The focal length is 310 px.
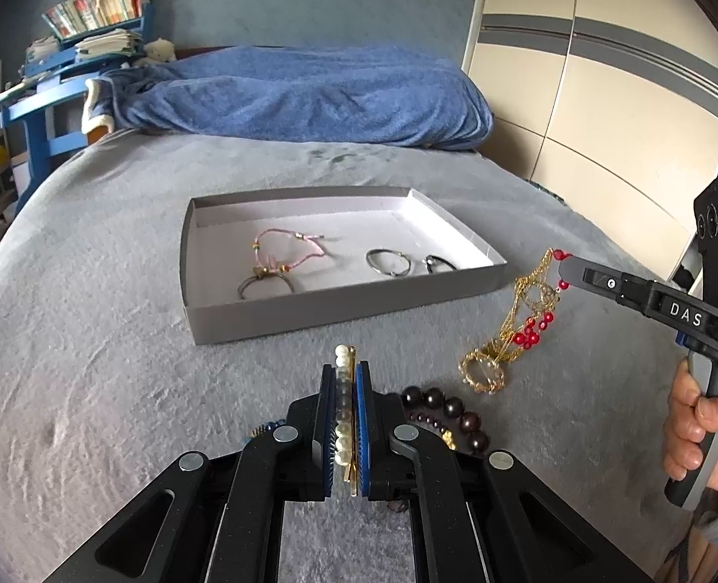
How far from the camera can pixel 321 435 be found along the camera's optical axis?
78mm

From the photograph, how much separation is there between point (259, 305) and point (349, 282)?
0.341 ft

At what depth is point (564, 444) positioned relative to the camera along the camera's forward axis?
167mm

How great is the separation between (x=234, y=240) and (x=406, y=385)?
0.223 metres

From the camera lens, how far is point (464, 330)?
251 mm

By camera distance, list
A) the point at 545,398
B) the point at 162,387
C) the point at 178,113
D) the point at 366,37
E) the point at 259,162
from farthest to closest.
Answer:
the point at 366,37, the point at 178,113, the point at 259,162, the point at 545,398, the point at 162,387

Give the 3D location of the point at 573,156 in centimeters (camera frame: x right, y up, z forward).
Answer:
(101.9, 64.1, 109.0)

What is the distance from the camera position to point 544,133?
1.208m

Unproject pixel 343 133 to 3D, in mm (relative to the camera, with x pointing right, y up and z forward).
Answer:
(-43, 483, 853)

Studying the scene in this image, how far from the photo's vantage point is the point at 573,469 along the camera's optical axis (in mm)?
150

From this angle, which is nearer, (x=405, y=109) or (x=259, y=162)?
(x=259, y=162)

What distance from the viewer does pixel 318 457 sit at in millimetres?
71

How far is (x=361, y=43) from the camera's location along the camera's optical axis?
132.8 centimetres

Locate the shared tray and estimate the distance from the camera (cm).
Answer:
(347,304), 22.2 cm

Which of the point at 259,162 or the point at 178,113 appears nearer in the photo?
the point at 259,162

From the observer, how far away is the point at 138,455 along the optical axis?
12.0 cm

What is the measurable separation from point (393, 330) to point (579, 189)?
4.661 ft

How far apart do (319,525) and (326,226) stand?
0.990ft
